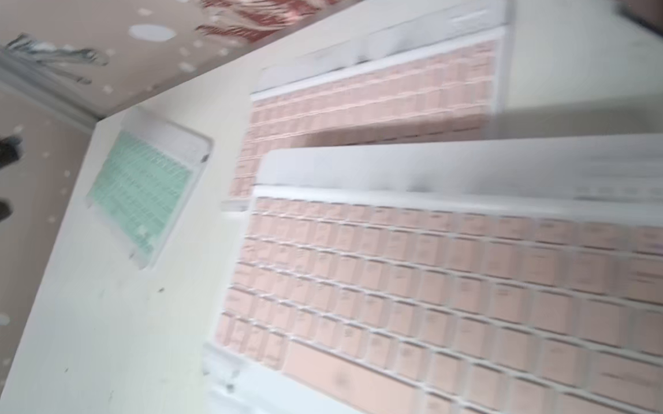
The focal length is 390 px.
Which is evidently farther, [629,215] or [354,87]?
[354,87]

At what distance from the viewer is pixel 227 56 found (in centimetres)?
52.9

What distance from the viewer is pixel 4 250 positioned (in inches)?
23.75

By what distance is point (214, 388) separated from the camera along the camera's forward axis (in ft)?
0.844

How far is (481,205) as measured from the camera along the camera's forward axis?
0.626 feet

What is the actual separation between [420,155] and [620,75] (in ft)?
0.372

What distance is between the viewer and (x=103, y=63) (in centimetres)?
59.4

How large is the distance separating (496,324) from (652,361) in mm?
53

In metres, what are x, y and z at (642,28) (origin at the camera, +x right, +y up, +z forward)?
(0.166, 0.088, 0.215)

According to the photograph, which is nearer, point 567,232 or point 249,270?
point 567,232

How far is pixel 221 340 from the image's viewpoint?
254 mm

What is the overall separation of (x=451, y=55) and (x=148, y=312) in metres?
0.352

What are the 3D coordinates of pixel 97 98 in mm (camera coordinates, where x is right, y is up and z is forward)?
(-400, 170, 674)

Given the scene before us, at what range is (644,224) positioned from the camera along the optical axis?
0.502 feet

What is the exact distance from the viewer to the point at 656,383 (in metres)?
0.133

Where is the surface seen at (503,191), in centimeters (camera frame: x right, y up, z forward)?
(8.2, 0.6, 18.6)

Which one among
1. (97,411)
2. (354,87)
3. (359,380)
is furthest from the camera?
(97,411)

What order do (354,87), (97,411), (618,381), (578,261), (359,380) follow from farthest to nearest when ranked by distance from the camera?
(97,411) → (354,87) → (359,380) → (578,261) → (618,381)

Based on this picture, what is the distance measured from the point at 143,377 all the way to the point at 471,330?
0.317 meters

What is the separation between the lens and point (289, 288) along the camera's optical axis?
23.9 cm

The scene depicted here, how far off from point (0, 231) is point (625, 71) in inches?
30.89

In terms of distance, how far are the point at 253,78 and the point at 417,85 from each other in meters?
0.207

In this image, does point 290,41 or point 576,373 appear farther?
point 290,41
